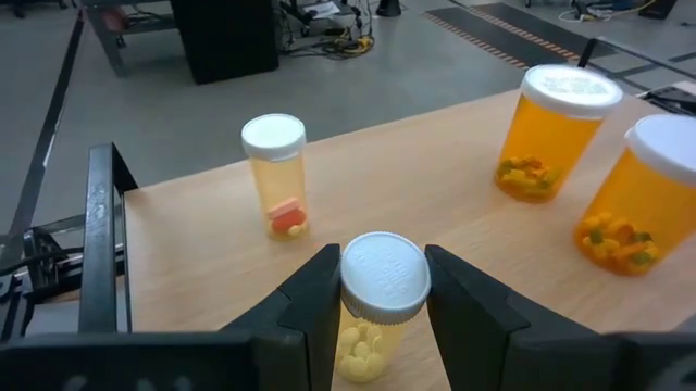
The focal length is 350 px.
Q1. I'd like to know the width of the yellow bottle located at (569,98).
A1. Approximately 4.1 centimetres

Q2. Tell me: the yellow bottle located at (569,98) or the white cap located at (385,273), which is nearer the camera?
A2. The white cap

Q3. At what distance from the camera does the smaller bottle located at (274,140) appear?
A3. Approximately 14.4 centimetres

